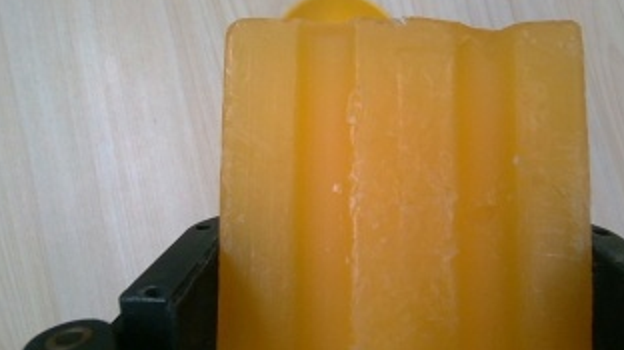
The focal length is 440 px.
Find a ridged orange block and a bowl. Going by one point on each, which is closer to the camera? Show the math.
Ridged orange block: at (403, 239), depth ≈ 7.6 cm
Bowl: at (333, 7), depth ≈ 17.9 cm
Comparison: 7.6 < 17.9
Answer: ridged orange block
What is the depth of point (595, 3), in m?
0.241
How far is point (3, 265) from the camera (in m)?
0.209
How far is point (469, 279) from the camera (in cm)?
7.7
